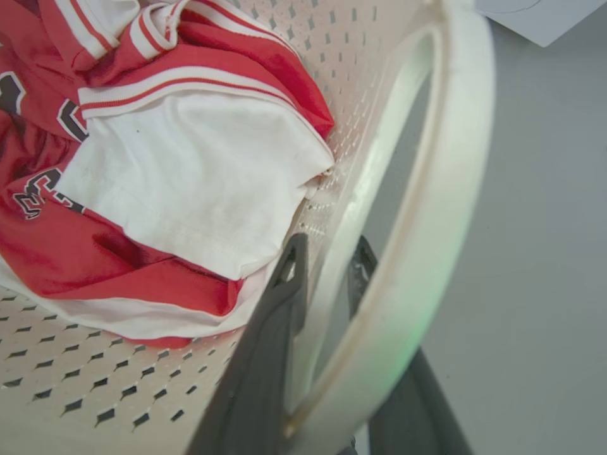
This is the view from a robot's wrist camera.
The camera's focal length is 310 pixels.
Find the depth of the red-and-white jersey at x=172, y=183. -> 205 mm
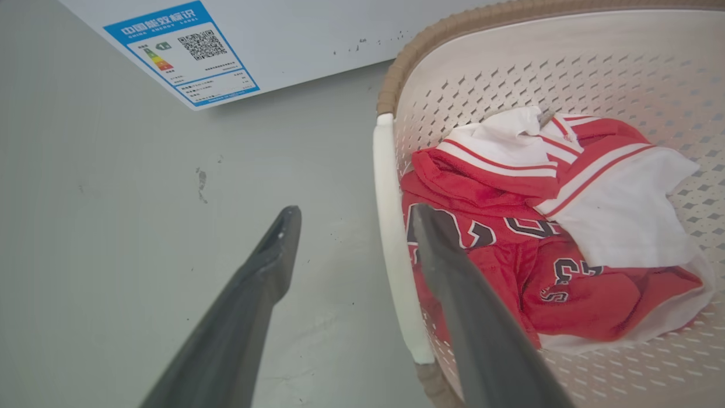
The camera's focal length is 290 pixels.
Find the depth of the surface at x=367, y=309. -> 294 mm
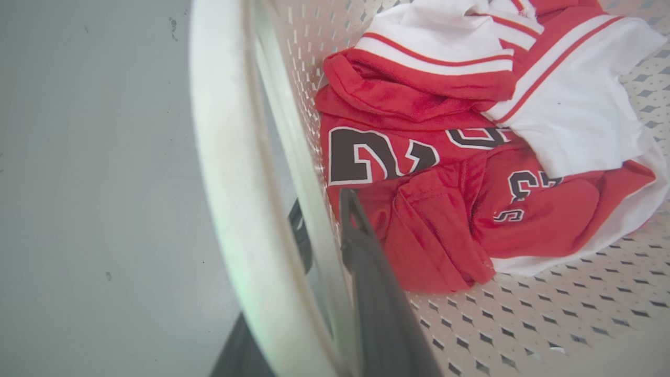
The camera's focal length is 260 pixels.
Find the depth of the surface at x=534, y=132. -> 194 mm
